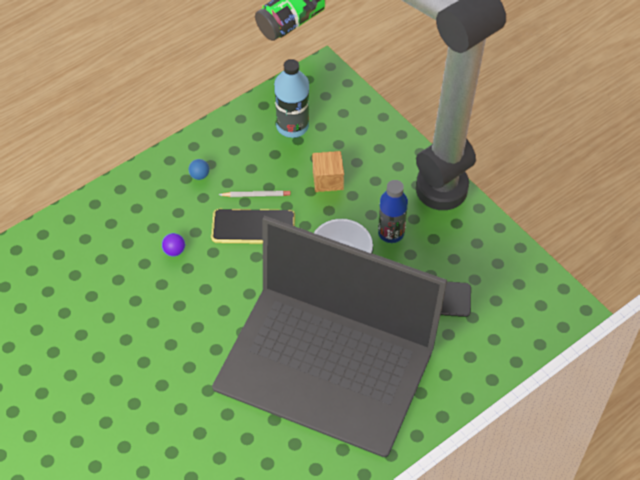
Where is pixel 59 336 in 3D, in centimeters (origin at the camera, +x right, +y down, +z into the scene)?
(-45.9, 17.0, 213.8)

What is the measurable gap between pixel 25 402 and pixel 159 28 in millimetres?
1985

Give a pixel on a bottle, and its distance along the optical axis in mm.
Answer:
(292,100), 2301 mm

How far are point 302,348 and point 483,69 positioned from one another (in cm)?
183.7

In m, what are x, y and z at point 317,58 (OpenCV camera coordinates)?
(-0.005, -0.375, 2.509)

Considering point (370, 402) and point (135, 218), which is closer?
point (370, 402)

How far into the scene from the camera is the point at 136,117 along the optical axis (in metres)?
3.609

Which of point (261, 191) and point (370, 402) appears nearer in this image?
point (370, 402)

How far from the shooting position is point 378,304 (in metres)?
2.070

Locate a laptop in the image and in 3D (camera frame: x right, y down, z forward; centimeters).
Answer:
(334, 338), at (2.5, 17.2, 212.2)

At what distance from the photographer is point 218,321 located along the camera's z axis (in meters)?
2.156

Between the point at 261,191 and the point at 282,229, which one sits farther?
the point at 261,191

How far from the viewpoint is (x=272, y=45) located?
3774 mm

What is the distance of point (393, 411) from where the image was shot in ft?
6.707

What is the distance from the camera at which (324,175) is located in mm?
2275

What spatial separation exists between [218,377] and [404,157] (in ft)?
1.949

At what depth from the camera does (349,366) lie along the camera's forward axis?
2.091 meters

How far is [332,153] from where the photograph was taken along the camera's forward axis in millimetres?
2301

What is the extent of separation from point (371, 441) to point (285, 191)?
21.21 inches
